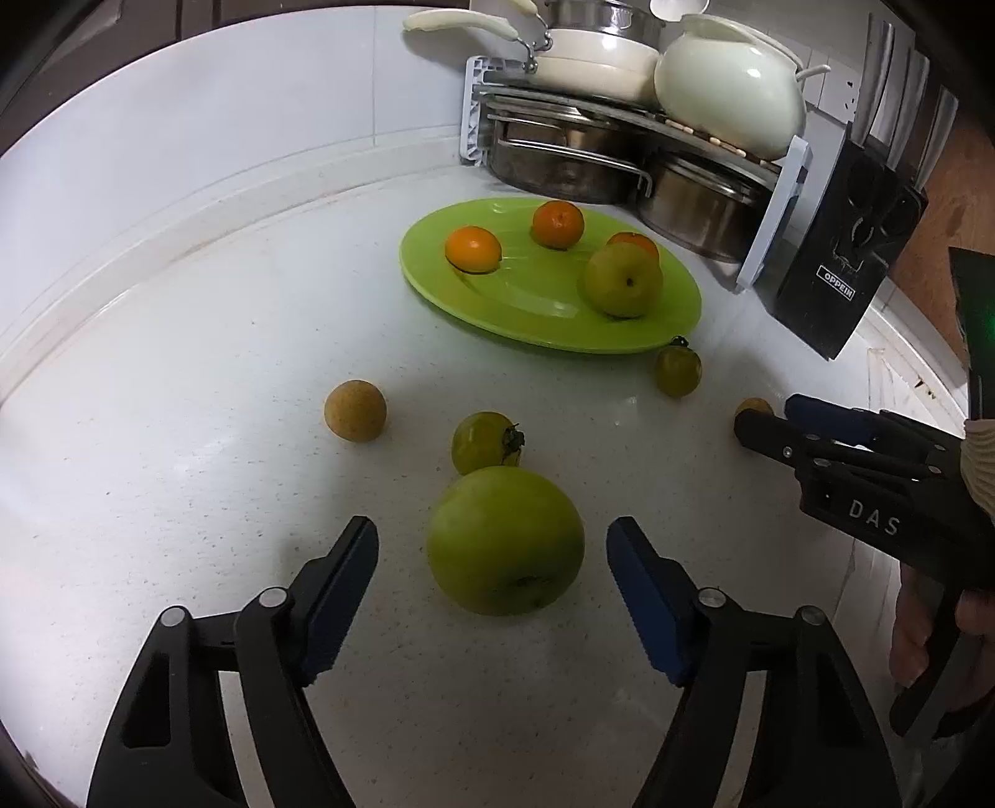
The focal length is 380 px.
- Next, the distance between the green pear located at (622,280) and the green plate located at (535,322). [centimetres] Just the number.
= 6
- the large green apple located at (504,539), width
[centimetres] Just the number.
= 5
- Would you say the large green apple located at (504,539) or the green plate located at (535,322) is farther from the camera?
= green plate
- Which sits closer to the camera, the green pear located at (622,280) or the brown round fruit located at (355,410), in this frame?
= brown round fruit
